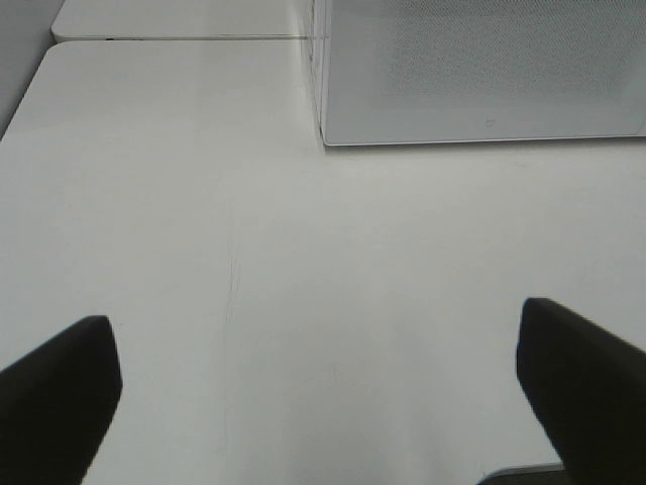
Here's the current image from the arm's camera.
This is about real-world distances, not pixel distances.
distance between the spot at pixel (x=369, y=438) and the spot at pixel (x=342, y=121)	30.1 cm.
distance between the spot at pixel (x=304, y=259) and the spot at pixel (x=162, y=424)	17.5 cm.
distance between the spot at pixel (x=260, y=350) and the spot at pixel (x=152, y=277)	11.8 cm.
camera-nearest of the spot at pixel (x=304, y=259) and the spot at pixel (x=162, y=424)	The spot at pixel (x=162, y=424).
